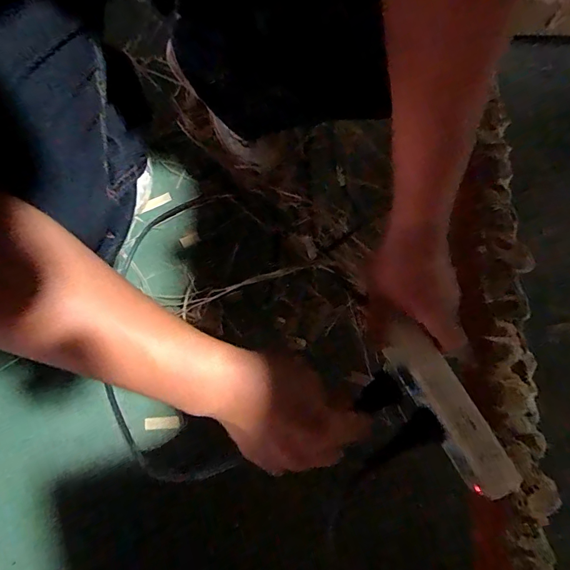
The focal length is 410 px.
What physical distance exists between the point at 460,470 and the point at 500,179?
34.4 cm

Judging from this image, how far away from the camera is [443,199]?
12.76 inches

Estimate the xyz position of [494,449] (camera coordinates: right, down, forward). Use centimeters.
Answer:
(17.7, 13.9, 35.1)

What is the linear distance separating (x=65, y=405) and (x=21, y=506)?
164mm

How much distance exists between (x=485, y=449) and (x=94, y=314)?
329 millimetres

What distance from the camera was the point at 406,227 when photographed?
0.341 meters

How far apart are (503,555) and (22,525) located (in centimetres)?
73.6

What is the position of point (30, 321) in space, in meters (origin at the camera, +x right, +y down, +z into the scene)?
(-0.166, 0.024, 0.270)

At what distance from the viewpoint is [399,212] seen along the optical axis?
0.338 m

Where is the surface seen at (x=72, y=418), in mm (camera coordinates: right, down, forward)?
(-349, 219, 680)

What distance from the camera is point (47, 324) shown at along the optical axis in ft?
0.882

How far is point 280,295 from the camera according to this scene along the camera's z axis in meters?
0.719

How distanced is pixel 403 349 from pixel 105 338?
0.249 m

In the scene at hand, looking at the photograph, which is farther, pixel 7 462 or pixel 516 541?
pixel 7 462

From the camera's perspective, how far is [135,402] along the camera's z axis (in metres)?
0.671

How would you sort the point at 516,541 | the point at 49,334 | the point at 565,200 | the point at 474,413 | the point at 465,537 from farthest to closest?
the point at 565,200
the point at 465,537
the point at 516,541
the point at 474,413
the point at 49,334

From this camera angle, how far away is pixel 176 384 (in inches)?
11.52

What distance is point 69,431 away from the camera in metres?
0.683

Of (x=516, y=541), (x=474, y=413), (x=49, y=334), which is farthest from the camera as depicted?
(x=516, y=541)

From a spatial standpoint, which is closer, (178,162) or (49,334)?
(49,334)

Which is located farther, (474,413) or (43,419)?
(43,419)

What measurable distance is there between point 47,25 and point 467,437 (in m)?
0.506

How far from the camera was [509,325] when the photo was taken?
0.473m
